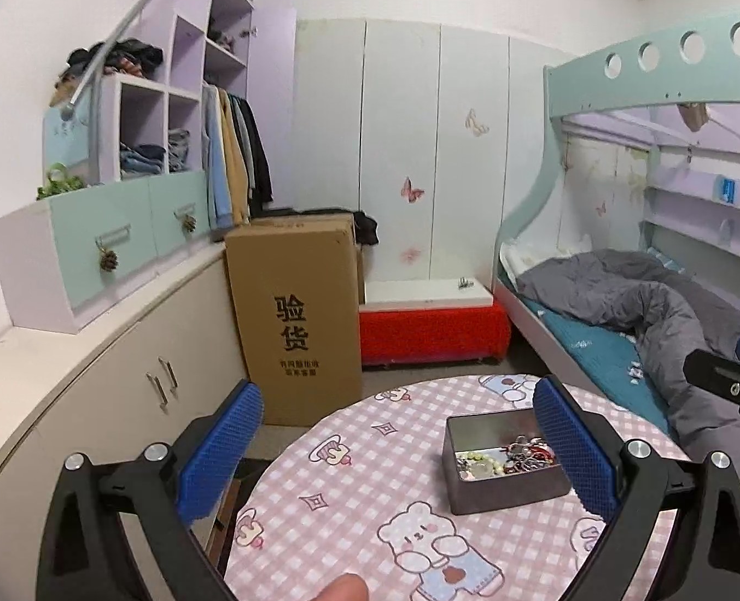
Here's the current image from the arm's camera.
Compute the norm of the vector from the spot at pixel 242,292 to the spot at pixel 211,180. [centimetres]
They're about 44 centimetres apart.
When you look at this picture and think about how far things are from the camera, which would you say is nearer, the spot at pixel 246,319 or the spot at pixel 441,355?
The spot at pixel 246,319, I think.
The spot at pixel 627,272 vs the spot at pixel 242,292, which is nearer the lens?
The spot at pixel 242,292 is nearer.
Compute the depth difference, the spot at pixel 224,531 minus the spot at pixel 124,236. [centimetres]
The spot at pixel 224,531 is 15 centimetres farther back.
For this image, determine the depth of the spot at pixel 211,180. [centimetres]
Close to 110 centimetres.
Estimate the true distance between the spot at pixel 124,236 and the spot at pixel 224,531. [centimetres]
Looks like 93 centimetres.
